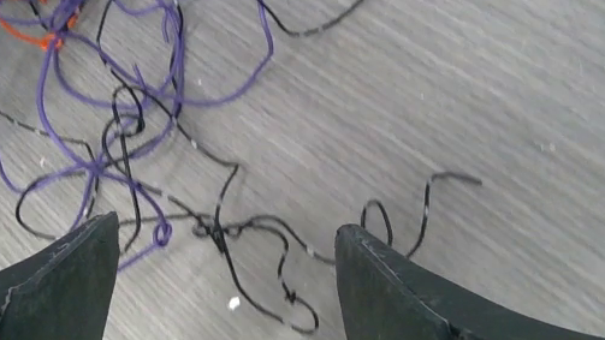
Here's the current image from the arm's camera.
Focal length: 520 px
(1) Which side of the fingers is the black squiggle seen at x=219, y=234 on, and how far over?
Solution: Left: 4mm
(2) Please estimate how far the black squiggle seen at x=219, y=234 lies ahead of the gripper tips along its pointing axis.
Solution: About 36mm
